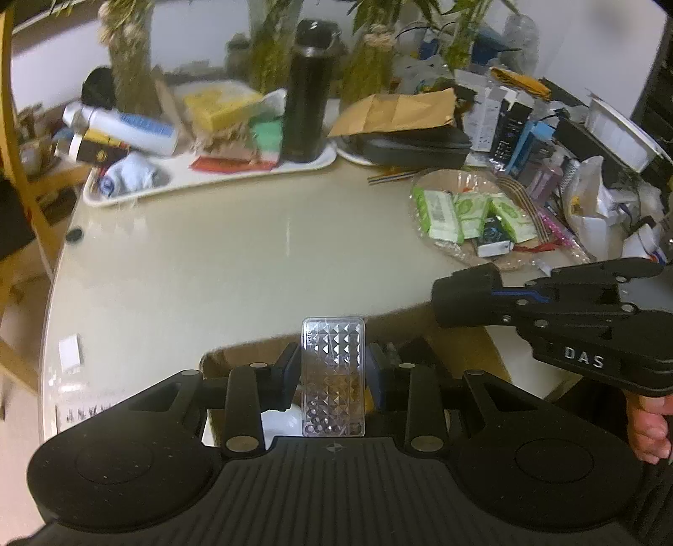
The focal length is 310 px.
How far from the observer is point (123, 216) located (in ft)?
1.212

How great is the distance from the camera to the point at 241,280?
0.341 m

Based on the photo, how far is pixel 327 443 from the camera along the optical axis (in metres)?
0.063

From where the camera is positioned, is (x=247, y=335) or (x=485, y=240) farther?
(x=485, y=240)

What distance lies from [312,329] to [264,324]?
17.1 cm

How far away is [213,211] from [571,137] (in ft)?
2.523

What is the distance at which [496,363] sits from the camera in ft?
0.776

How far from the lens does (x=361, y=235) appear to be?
414mm

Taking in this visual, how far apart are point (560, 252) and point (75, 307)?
757 millimetres

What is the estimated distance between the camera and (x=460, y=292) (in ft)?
0.632

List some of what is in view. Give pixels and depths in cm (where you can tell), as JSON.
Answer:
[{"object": "clear studded plastic case", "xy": [333, 377]}, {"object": "beige table", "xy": [234, 251], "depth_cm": 36.4}]

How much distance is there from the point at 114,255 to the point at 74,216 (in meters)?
0.145

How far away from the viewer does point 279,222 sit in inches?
15.93

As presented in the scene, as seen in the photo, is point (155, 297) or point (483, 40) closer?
point (155, 297)

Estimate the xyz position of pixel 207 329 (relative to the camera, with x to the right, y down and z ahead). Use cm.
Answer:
(-12.9, 5.0, 29.8)

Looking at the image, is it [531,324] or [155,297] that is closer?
[531,324]

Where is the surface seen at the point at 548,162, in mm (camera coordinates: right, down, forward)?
(440, -243, 501)

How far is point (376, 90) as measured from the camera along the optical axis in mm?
582
